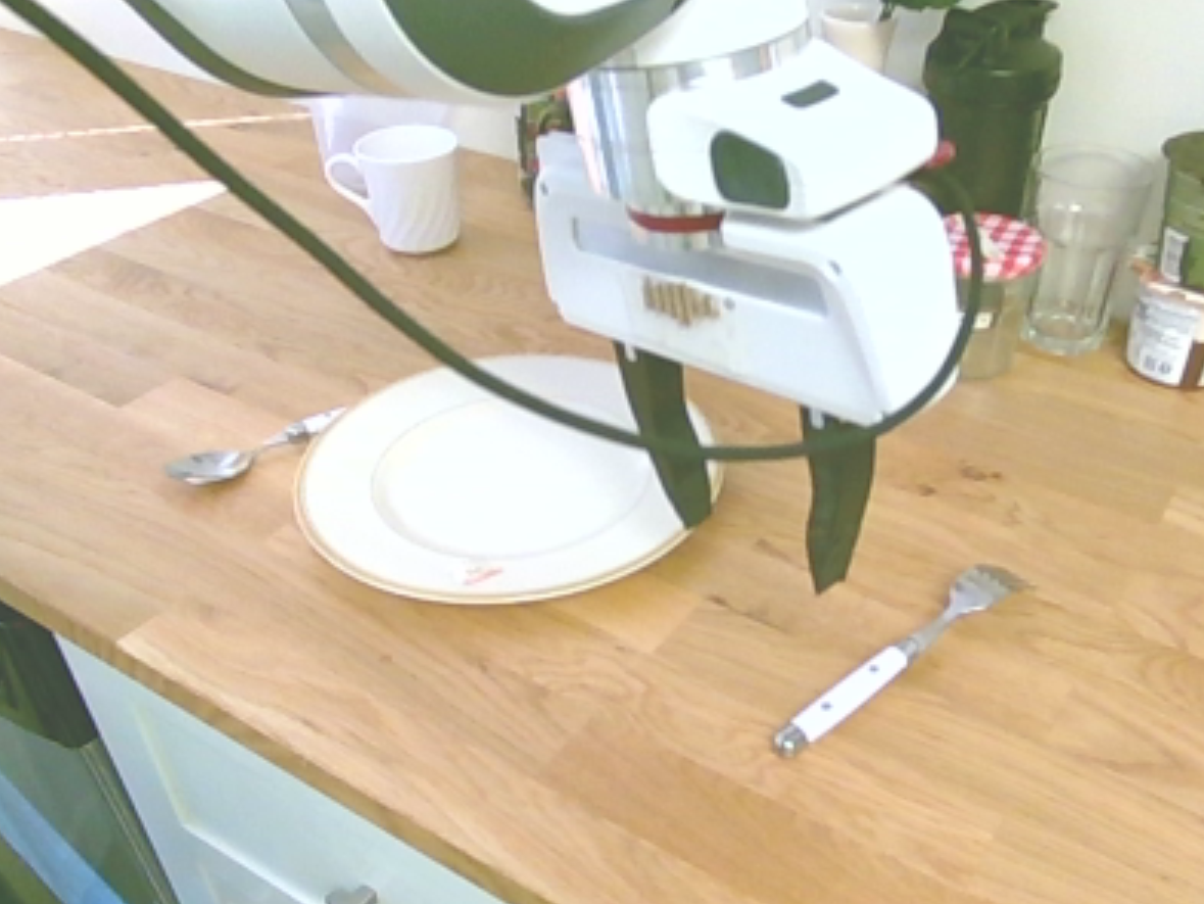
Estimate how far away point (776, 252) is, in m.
0.42
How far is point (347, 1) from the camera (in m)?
0.32
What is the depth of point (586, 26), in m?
0.32
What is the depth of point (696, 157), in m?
0.40
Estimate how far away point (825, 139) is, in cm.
37.3
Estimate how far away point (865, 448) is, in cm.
47.2
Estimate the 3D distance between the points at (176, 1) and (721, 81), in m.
0.17
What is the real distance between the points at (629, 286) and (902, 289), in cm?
13.7
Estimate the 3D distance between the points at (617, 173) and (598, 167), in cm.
1.1
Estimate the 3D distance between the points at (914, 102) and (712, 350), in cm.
12.2
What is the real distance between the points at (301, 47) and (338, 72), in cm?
1.2
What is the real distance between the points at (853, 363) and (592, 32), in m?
0.14
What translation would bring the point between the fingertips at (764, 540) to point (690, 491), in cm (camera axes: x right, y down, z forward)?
-3.3, -2.2, 1.6
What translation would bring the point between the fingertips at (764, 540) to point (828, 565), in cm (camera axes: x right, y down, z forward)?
2.4, 1.0, -4.4
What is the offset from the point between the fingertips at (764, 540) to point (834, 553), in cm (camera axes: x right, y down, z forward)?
2.6, 0.5, -4.6
